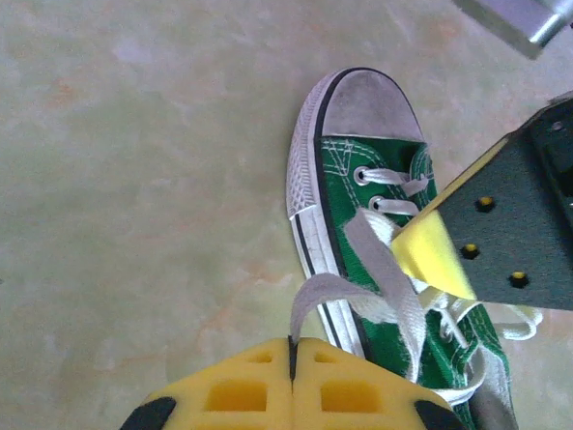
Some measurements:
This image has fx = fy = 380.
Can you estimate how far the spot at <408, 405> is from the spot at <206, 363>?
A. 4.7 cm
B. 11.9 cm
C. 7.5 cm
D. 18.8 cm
B
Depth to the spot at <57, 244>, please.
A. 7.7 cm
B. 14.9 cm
B
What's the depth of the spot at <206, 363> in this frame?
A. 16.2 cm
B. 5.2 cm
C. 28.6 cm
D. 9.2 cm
A
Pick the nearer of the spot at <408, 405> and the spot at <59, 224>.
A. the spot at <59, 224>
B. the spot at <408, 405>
B
